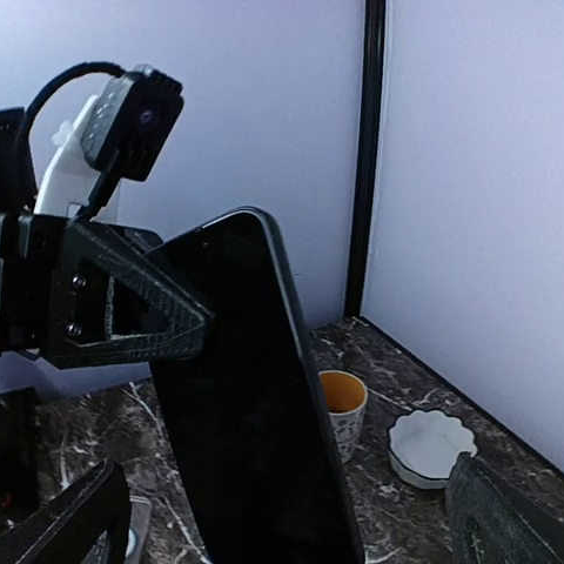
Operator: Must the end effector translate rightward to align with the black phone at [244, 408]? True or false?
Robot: False
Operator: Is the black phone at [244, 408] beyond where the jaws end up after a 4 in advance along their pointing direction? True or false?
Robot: False
